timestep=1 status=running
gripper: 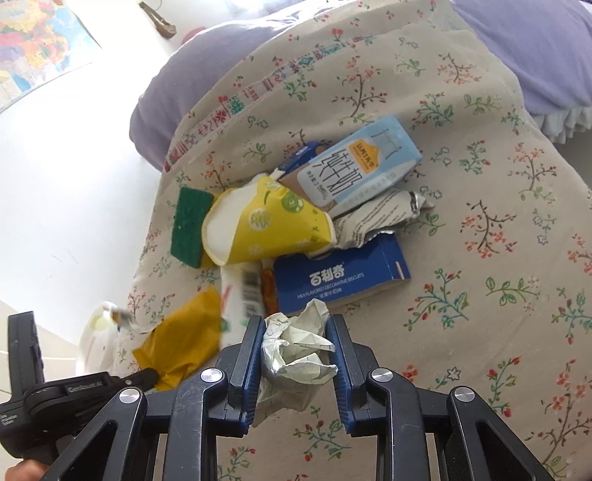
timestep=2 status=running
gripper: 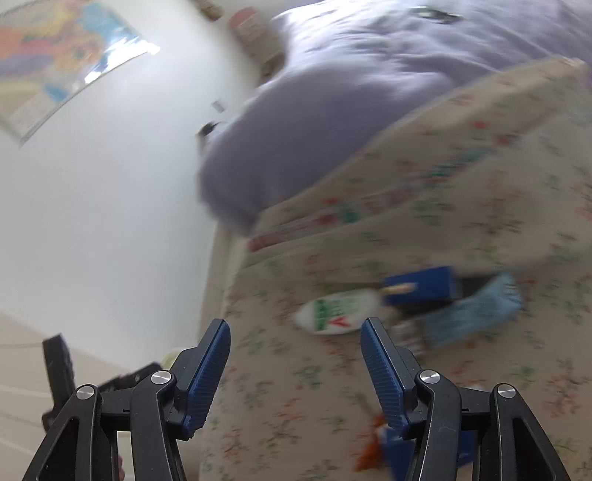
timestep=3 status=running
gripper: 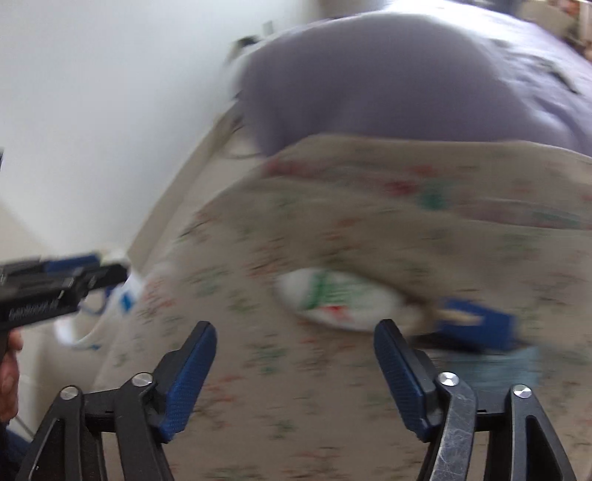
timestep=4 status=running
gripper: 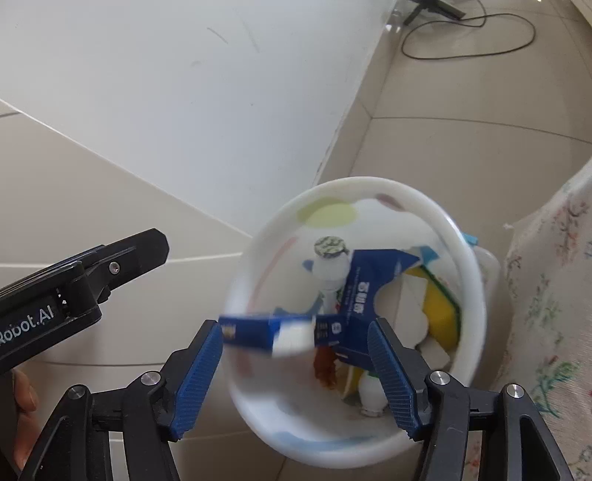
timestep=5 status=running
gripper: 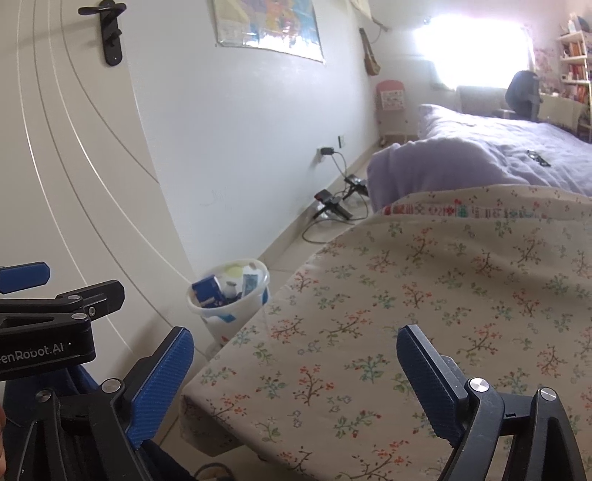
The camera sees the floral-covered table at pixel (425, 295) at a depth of 386 millimetres.
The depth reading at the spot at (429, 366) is 73 millimetres.
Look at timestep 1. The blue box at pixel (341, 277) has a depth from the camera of 186 millimetres.
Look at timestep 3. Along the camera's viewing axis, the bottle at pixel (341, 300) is 227 millimetres out.
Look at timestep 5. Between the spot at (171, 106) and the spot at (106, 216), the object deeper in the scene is the spot at (171, 106).
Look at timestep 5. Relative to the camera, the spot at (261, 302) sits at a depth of 497 millimetres.
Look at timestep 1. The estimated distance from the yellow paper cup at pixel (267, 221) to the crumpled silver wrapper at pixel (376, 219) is 84 millimetres.
